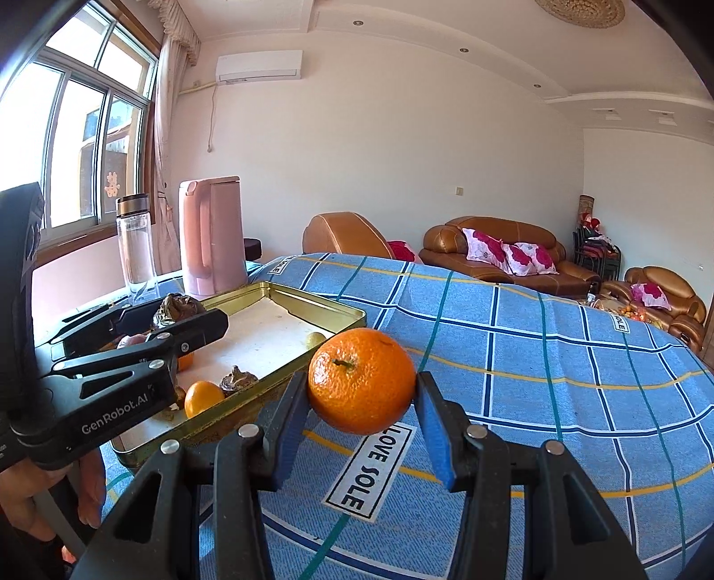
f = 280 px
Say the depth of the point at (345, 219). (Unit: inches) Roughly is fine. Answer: 58 in
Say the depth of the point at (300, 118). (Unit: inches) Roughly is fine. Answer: 80 in
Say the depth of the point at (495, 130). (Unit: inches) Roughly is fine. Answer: 95 in
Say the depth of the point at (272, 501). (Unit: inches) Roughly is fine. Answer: 5 in
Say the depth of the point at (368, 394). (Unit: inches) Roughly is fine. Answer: 4 in
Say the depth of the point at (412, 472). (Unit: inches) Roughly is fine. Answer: 7 in
